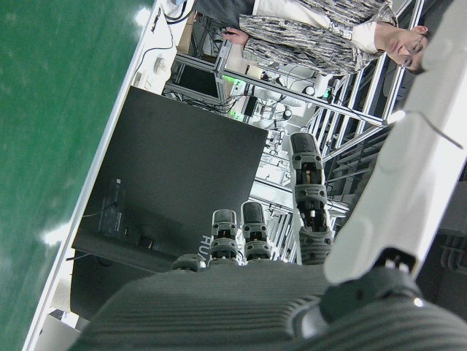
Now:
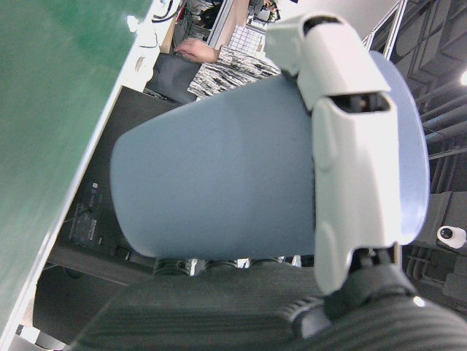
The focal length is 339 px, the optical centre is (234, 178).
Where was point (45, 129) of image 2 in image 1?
[63, 134]
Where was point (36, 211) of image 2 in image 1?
[61, 200]
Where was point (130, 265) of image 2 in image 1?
[154, 253]
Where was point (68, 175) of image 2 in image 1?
[87, 171]
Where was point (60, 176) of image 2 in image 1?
[80, 171]
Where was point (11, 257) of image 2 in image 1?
[43, 236]
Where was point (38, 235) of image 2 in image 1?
[64, 219]
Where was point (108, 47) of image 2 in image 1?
[112, 63]
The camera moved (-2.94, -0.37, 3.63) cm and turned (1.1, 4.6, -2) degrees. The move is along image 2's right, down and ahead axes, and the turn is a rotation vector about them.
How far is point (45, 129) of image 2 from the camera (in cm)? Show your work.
Same point in image 1: (63, 134)
Lens distortion: small
Corrected for the turn = (63, 134) rotated by (-1.1, -4.6, 2) degrees = (29, 132)
Shift in x = 29 - 45 = -16 px
Pixels from centre = 29 - 234 = -205 px
Depth = (focal length · move right - pixels from centre · move ahead) / shift = (339 · (-2.94) - (-205) · 3.63) / (-16) = (-996.66 - (-744.15)) / (-16) = -252.51 / (-16) = 15.8 cm
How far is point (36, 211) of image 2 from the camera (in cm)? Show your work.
Same point in image 1: (61, 200)
Lens distortion: small
Corrected for the turn = (61, 200) rotated by (-1.1, -4.6, 2) degrees = (24, 201)
Shift in x = 24 - 36 = -12 px
Pixels from centre = 24 - 234 = -210 px
Depth = (focal length · move right - pixels from centre · move ahead) / shift = (339 · (-2.94) - (-210) · 3.63) / (-12) = (-996.66 - (-762.3)) / (-12) = -234.36 / (-12) = 19.5 cm
